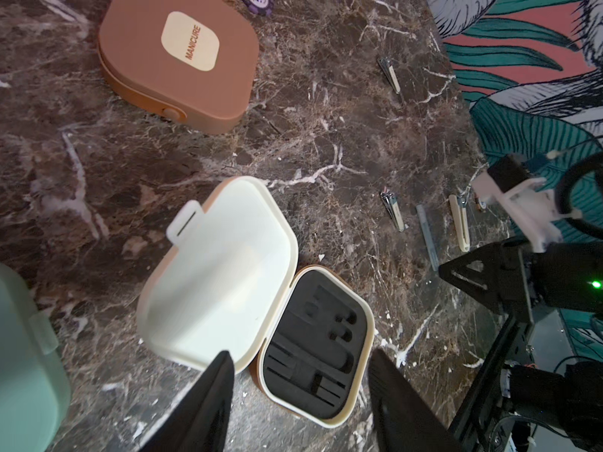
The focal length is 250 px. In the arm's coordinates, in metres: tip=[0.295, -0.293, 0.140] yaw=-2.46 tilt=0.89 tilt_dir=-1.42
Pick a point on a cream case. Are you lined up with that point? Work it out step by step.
Cream case: pixel (218, 274)
Going straight down, the gripper lands at: (227, 333)
Gap right in the image ≈ -0.014 m
Gap up in the image ≈ 0.034 m
Image right, in the arm's axes = (cos(yaw), sin(yaw)) = (cos(-2.46), sin(-2.46)) = (-0.777, -0.630)
Image up, in the arm's axes = (-sin(yaw), cos(yaw)) = (0.630, -0.777)
Move = gap right · image right + gap up · image up = -0.014 · (-0.777, -0.630) + 0.034 · (0.630, -0.777) = (0.032, -0.018) m
Target = tip + move = (0.295, -0.293) + (0.032, -0.018) = (0.327, -0.311) m
Distance to move = √(0.032² + (-0.018)²) = 0.037 m
Lined up (within 0.02 m)? 0.037 ≥ 0.02, so no
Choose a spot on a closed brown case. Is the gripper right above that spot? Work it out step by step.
Closed brown case: pixel (178, 58)
Going straight down, the gripper lands at: (227, 333)
Gap right in the image ≈ -0.051 m
Gap up in the image ≈ 0.184 m
Image right, in the arm's axes = (cos(yaw), sin(yaw)) = (cos(-2.46), sin(-2.46)) = (-0.777, -0.630)
Image up, in the arm's axes = (-sin(yaw), cos(yaw)) = (0.630, -0.777)
Move = gap right · image right + gap up · image up = -0.051 · (-0.777, -0.630) + 0.184 · (0.630, -0.777) = (0.156, -0.111) m
Target = tip + move = (0.295, -0.293) + (0.156, -0.111) = (0.451, -0.404) m
Distance to move = √(0.156² + (-0.111)²) = 0.191 m
Lined up (within 0.02 m)? 0.191 ≥ 0.02, so no
